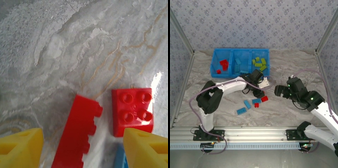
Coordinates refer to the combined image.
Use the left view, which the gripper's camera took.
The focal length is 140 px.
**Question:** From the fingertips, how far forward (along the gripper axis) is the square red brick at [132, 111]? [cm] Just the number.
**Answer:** 2.9

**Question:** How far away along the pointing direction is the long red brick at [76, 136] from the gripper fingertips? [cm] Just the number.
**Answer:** 1.0

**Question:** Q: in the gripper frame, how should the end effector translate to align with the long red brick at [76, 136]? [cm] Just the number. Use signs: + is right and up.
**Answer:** [-0.5, -1.1]

